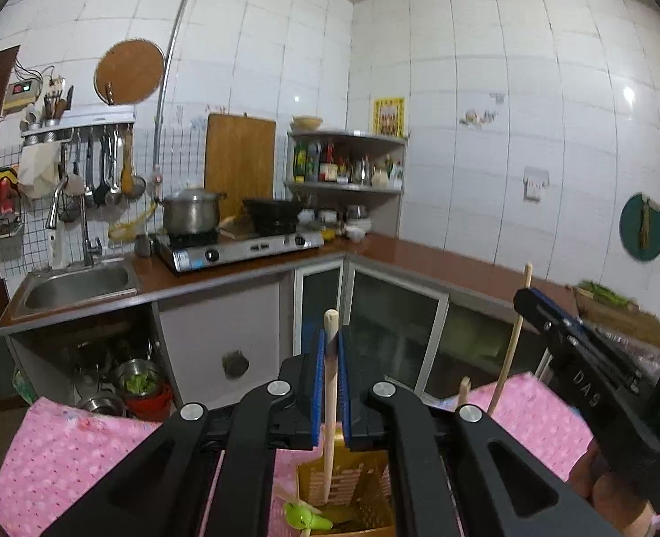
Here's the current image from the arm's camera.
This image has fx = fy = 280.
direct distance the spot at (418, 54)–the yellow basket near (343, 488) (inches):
82
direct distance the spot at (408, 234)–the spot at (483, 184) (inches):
23
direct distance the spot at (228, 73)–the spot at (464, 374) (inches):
76
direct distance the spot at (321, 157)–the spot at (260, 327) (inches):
41
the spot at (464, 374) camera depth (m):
1.07
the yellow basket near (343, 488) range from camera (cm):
23
